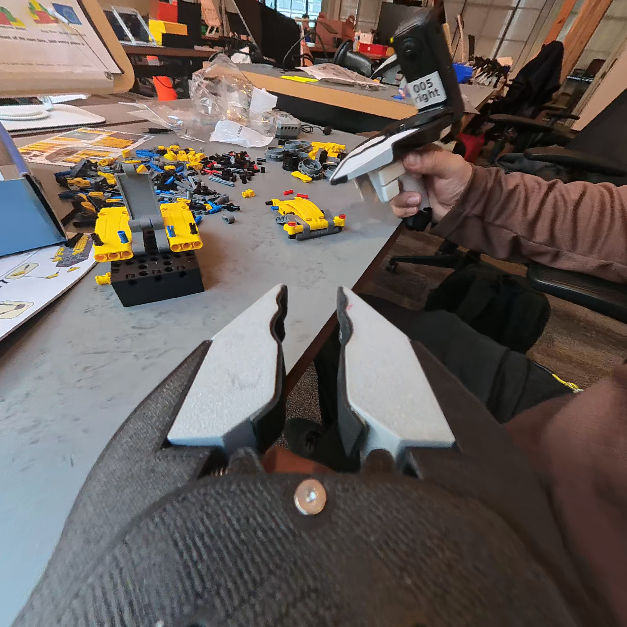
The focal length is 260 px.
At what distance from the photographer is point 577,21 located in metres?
2.342

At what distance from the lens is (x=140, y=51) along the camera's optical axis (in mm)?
1446

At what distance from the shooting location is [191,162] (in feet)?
1.357

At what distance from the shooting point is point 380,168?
0.900 ft

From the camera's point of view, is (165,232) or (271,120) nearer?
(165,232)

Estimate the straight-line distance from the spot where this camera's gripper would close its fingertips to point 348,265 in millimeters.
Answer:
121

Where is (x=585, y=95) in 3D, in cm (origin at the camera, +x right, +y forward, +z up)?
(447.0, 432.5, 358.4)

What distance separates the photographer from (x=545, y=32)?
15.165ft

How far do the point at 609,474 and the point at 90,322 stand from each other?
12.83 inches

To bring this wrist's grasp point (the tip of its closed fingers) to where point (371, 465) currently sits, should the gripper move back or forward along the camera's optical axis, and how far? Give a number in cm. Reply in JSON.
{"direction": "back", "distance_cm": 9.5}

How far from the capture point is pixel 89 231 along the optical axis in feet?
0.844

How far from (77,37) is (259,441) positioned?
0.717 m

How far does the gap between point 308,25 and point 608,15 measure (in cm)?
502.0

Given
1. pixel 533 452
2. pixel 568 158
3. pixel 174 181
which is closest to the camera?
pixel 533 452

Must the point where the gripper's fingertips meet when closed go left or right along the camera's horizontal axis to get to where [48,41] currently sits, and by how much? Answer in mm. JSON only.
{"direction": "left", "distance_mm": 408}

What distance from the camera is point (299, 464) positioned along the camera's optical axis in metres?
0.104

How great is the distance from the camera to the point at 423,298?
4.228 ft

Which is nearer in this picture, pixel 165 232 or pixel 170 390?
pixel 170 390

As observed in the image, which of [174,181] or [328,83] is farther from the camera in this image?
[328,83]

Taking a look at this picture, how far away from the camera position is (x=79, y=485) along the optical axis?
0.119 meters

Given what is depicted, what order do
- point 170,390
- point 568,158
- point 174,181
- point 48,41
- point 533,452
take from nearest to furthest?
1. point 170,390
2. point 533,452
3. point 174,181
4. point 48,41
5. point 568,158

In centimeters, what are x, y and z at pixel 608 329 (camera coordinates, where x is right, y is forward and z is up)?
(147.1, 131.1, -7.7)

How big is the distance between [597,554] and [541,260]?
0.314 metres

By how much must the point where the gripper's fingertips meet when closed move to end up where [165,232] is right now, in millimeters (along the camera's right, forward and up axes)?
(-119, 59, 50)

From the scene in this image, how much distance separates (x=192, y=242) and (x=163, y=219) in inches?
1.29

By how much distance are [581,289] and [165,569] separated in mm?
424

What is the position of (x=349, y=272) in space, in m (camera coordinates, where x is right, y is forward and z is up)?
(0.035, 0.256, 0.040)
